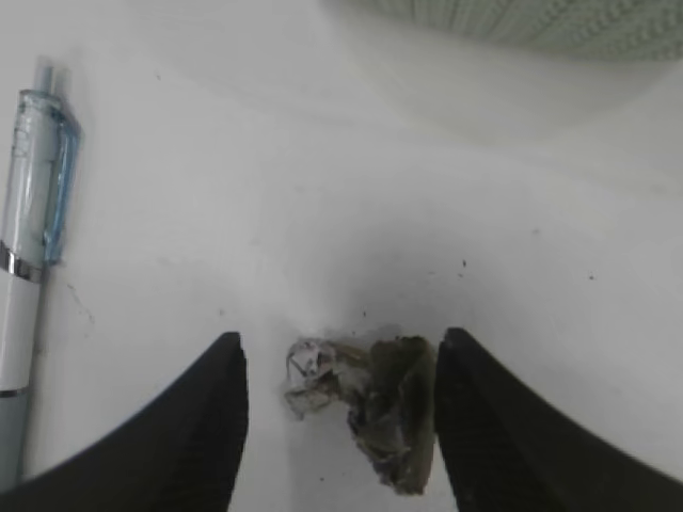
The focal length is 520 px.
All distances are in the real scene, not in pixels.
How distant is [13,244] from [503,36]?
14.5cm

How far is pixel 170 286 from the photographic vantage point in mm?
152

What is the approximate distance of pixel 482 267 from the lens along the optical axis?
0.15 metres

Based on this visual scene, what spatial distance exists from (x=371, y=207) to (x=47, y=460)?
0.12 m

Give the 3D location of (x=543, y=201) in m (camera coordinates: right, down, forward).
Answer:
(0.055, -0.010, 0.146)

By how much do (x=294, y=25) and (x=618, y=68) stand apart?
9.3 cm

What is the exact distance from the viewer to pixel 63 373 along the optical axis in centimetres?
15.2

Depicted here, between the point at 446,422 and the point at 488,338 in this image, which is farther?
the point at 488,338

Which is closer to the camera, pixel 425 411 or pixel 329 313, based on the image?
pixel 425 411

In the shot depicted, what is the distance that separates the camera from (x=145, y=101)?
15.6cm

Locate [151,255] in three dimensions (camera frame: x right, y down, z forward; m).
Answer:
(-0.056, 0.006, 0.153)

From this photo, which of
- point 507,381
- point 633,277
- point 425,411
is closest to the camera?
point 507,381

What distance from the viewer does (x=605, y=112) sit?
5.76 inches

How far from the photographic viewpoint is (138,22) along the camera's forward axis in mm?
158

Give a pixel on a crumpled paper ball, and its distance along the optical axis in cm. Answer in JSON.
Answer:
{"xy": [368, 411], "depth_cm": 11.8}

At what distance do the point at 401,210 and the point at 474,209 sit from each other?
0.02 metres

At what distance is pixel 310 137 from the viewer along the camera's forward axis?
15.2 centimetres

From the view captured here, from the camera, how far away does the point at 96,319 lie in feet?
0.50
